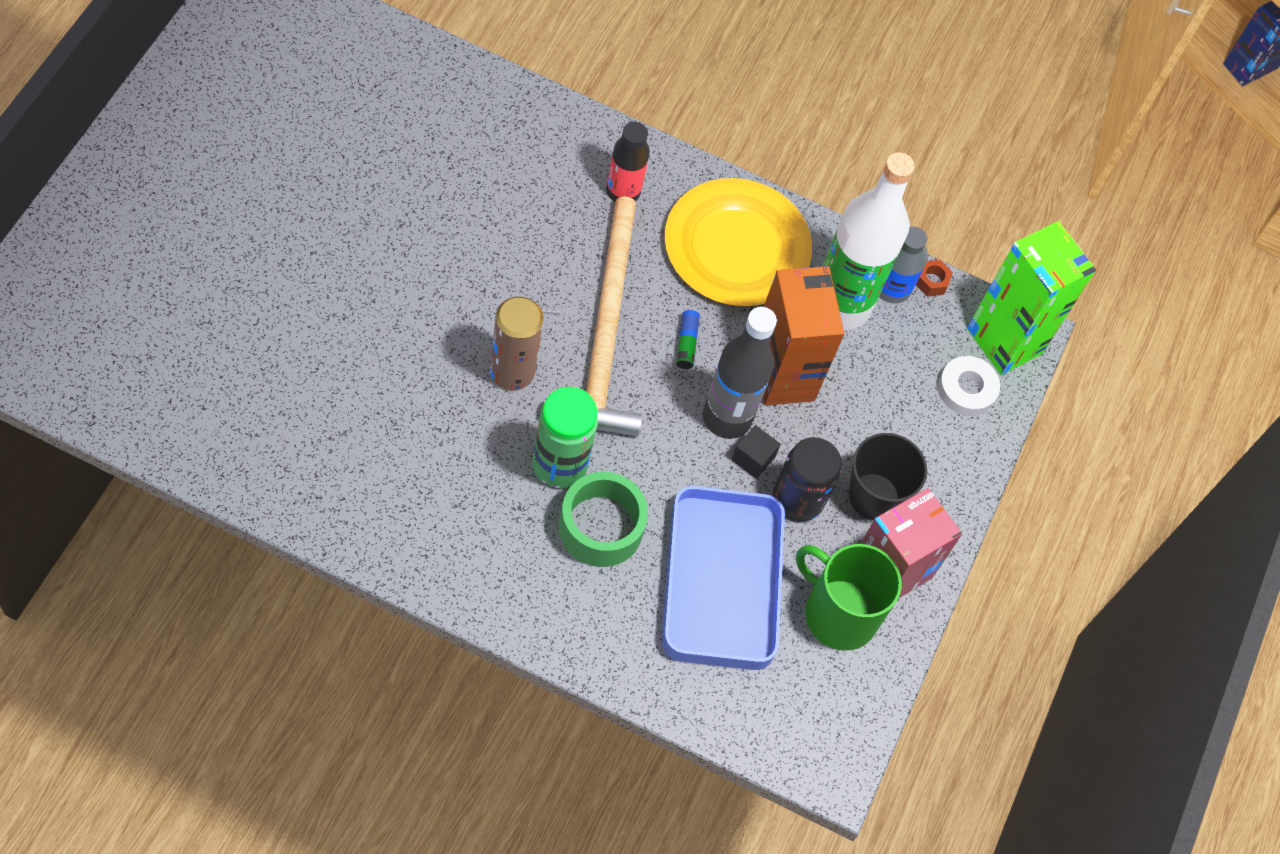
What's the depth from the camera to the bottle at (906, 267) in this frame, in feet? ~7.7 ft
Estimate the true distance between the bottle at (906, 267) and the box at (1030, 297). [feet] ~0.5 ft
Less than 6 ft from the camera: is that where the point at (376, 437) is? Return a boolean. false
